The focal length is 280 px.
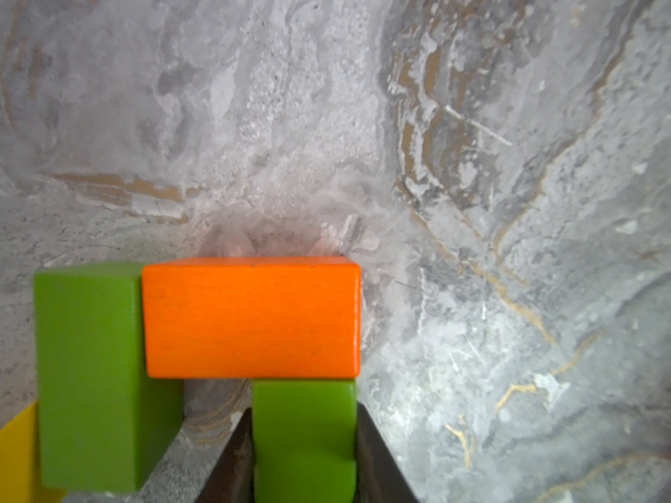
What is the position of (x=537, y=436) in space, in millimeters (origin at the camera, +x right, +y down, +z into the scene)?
(75, 65, 114)

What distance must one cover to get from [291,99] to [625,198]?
0.395 ft

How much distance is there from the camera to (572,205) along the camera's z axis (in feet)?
0.356

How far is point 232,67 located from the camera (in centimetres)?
9.4

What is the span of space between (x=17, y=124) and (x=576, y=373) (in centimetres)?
21.8

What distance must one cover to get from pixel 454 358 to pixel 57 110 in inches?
6.49

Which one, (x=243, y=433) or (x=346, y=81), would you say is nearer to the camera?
(x=243, y=433)

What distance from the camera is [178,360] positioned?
7.1 centimetres

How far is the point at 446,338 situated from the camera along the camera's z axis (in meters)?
0.108

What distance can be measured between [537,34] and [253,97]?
3.81 inches

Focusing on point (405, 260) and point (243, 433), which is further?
point (405, 260)

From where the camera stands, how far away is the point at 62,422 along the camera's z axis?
6.9 cm

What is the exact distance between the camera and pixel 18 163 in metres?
0.089

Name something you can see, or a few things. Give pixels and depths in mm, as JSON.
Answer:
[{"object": "orange brick", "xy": [253, 317], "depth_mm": 72}, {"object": "green block", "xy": [303, 436], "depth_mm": 76}]

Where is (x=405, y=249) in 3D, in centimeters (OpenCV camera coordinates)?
(2.4, -0.1, 10.4)

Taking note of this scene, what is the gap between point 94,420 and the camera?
0.227 ft

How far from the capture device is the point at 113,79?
0.296 ft
